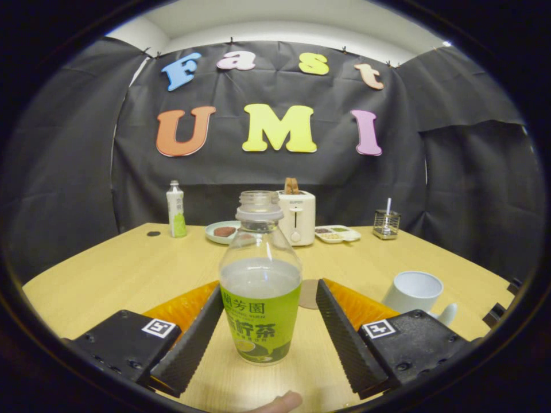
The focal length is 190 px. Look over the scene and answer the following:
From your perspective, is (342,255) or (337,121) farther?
(337,121)

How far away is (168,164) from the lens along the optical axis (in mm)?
752

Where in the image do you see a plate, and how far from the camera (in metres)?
(210, 234), 0.601 metres

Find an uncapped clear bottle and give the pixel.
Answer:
(260, 280)

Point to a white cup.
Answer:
[414,291]

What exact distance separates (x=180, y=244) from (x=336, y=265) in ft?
1.520

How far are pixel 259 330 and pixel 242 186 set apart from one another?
2.411 ft

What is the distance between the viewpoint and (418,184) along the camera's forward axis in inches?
33.18

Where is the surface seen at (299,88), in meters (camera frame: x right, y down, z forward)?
(0.128, -0.730, 0.786)

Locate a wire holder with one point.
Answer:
(387, 224)

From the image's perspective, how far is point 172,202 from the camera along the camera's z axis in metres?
0.553

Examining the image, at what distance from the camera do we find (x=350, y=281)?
1.058 feet

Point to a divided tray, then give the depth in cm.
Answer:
(338,233), 61.1 cm

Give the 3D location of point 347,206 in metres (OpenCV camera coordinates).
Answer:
(0.348, 0.000, 0.848)

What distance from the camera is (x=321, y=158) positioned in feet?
2.685

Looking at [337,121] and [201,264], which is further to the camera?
[337,121]

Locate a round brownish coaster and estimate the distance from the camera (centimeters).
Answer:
(309,293), 28.8 centimeters

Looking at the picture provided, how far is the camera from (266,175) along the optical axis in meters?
0.808

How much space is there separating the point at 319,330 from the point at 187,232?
0.623 meters

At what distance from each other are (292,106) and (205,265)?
872 millimetres

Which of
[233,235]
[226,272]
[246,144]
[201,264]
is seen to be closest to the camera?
[226,272]

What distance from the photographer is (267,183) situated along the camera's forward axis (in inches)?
31.84

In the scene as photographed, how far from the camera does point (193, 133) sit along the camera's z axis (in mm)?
757
